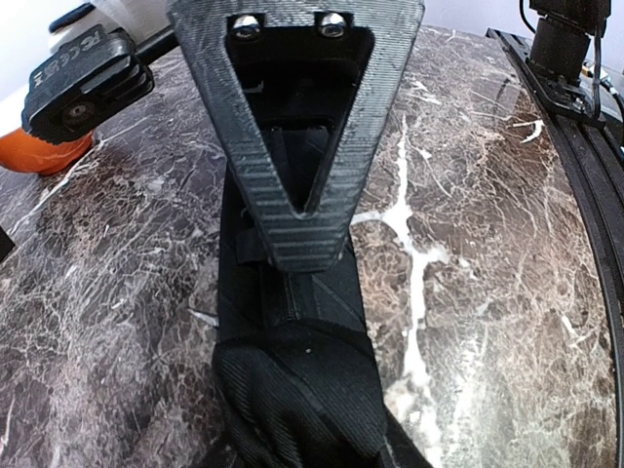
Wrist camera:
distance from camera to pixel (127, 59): 9 cm
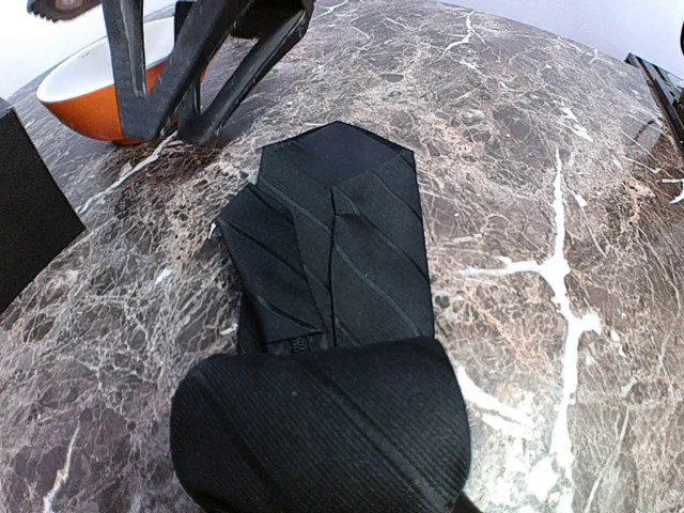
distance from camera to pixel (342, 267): 13 cm
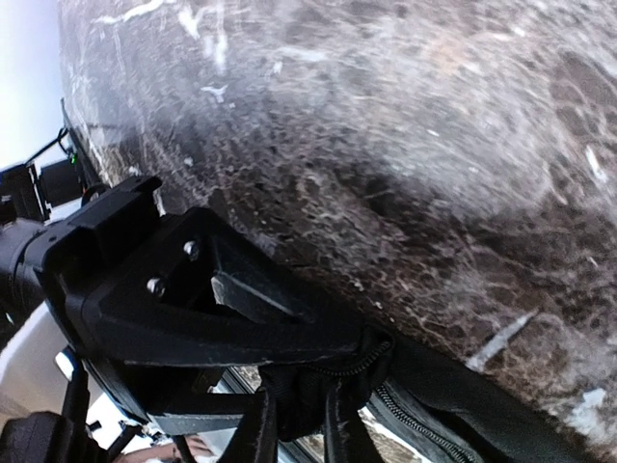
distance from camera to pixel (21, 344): 8 cm
